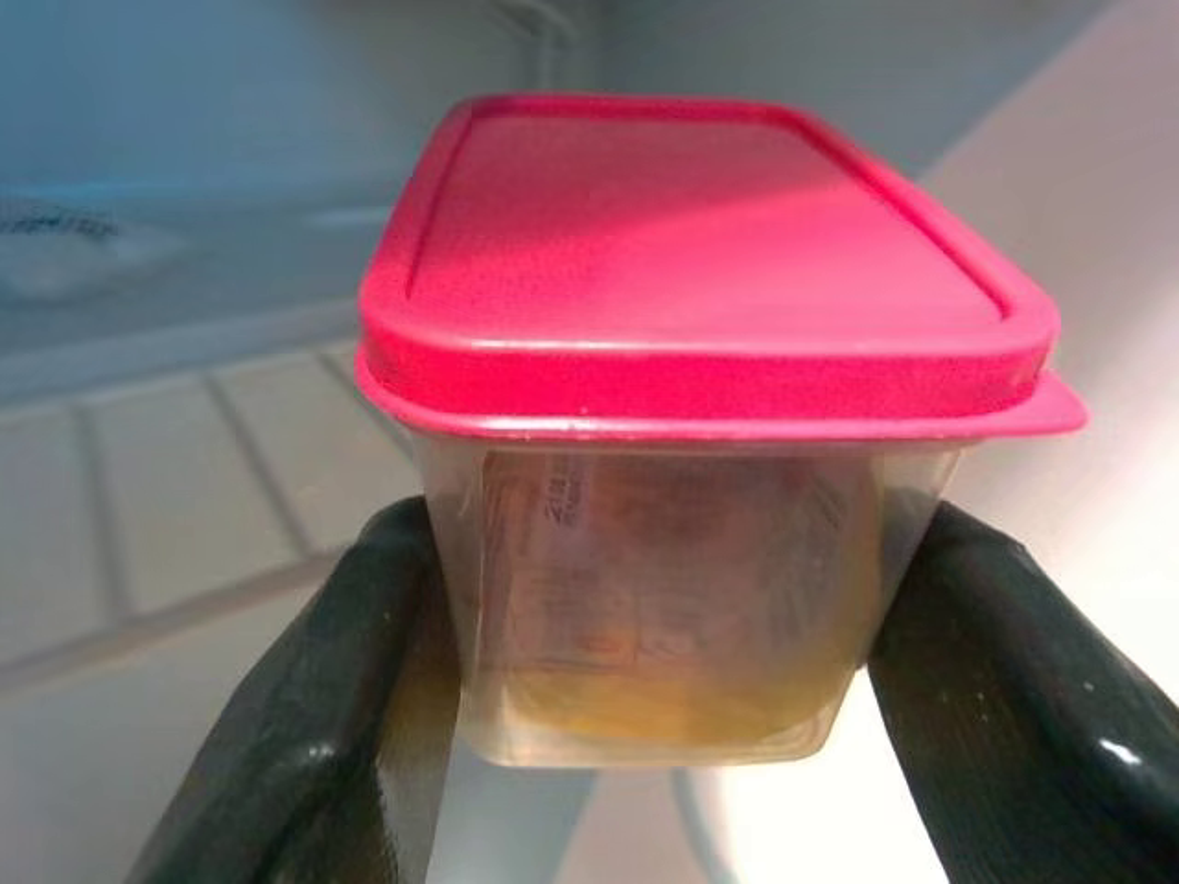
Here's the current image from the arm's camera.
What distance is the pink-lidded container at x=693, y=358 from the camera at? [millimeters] 60mm.
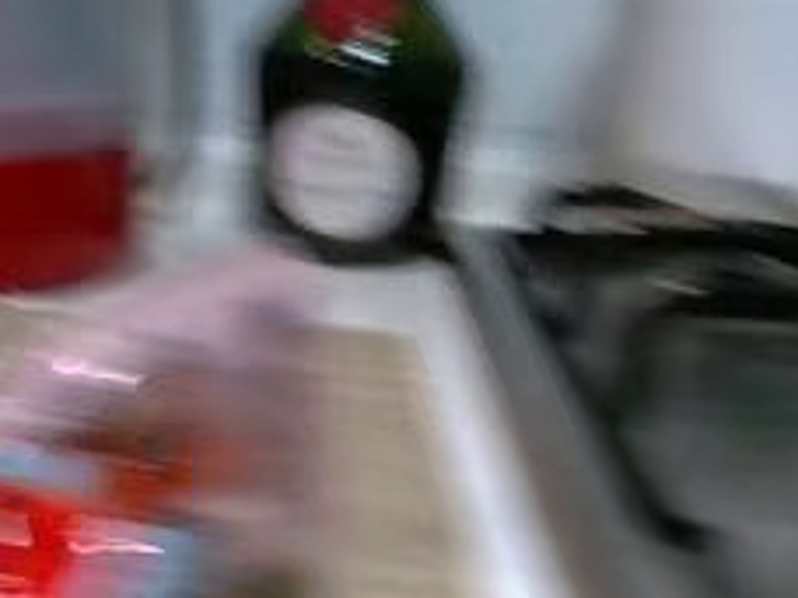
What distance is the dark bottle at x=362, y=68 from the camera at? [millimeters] 573mm.
